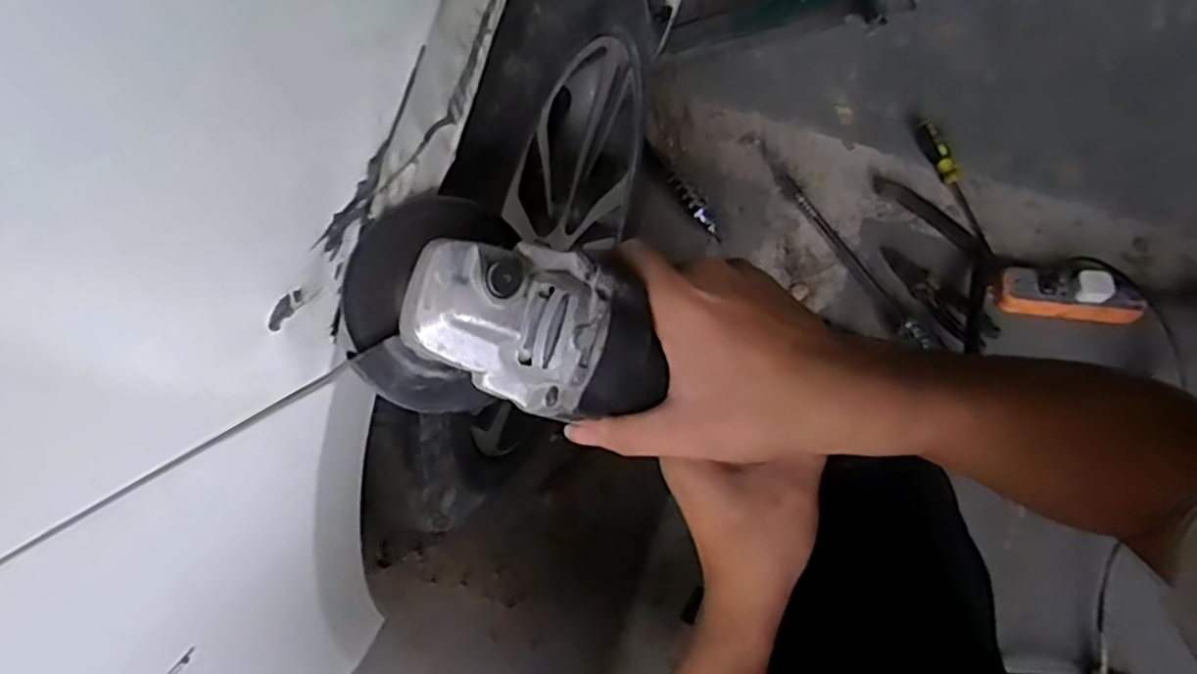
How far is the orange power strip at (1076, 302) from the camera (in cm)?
103.3
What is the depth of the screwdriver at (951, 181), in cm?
120.8
